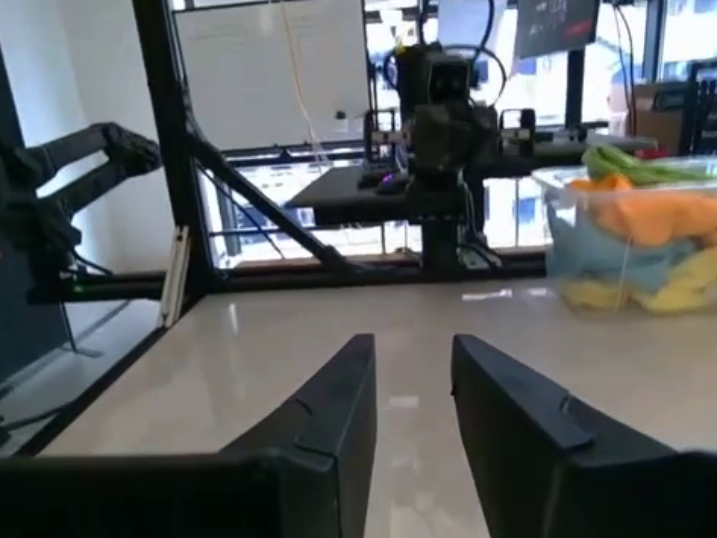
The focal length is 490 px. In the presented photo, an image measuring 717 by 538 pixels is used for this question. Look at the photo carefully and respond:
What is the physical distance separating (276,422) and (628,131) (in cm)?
240.8

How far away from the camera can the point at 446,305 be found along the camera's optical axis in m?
0.622

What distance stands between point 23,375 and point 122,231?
1452 millimetres

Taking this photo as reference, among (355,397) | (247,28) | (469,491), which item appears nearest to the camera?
(355,397)

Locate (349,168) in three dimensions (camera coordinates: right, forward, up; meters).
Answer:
(-0.024, 1.396, 0.281)

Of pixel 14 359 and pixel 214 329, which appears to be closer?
pixel 214 329

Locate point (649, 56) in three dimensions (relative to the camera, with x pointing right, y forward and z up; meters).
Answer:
(1.834, 3.038, 1.337)

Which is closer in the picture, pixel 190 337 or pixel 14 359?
pixel 190 337

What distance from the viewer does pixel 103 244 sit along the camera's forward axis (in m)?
3.490

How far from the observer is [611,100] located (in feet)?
7.124

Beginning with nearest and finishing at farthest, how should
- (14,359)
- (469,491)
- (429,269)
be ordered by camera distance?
(469,491) → (429,269) → (14,359)

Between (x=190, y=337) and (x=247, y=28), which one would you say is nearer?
(x=190, y=337)

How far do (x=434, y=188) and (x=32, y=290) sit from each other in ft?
2.053

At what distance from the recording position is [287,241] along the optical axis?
81.5 centimetres

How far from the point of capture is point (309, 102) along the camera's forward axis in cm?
297.4

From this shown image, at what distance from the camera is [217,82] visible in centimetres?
302.1

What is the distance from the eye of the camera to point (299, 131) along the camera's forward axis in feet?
9.976

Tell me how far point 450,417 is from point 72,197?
610 mm

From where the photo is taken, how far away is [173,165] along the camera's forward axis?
0.678 meters

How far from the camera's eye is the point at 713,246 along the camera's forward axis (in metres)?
0.514

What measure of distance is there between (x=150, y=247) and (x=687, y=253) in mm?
3524

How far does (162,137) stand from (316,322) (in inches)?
12.77

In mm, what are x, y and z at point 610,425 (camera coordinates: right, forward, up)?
(34, 65, -21)
